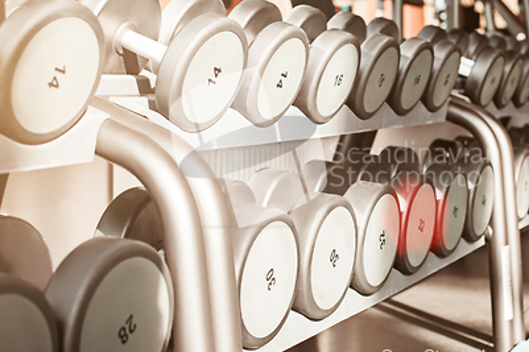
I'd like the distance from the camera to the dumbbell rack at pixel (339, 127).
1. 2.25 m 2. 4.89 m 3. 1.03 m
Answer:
1
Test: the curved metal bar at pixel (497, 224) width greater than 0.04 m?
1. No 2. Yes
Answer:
2
